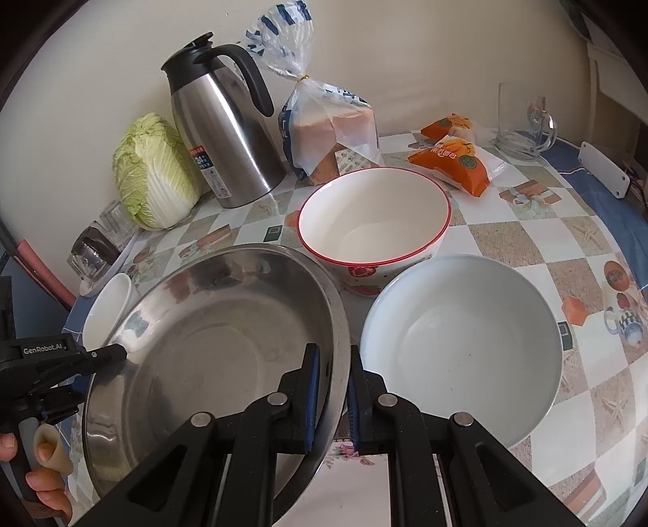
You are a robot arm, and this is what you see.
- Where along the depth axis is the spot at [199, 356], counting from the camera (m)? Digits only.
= 0.173
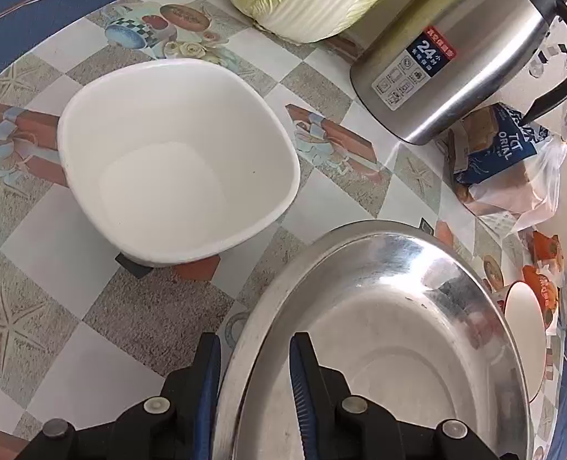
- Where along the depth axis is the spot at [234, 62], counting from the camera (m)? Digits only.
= 0.270
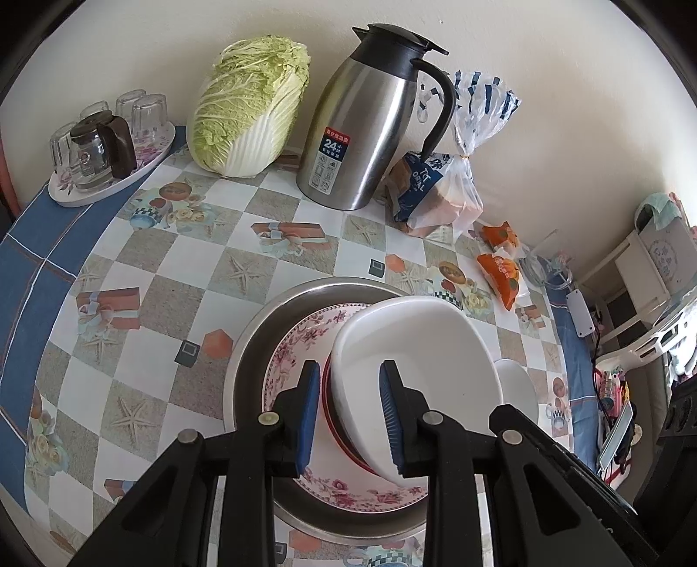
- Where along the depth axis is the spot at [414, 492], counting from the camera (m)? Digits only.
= 0.168
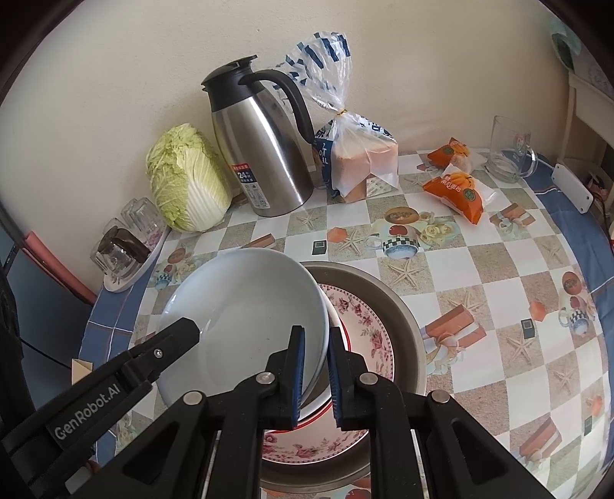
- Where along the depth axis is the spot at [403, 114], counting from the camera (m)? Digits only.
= 0.372
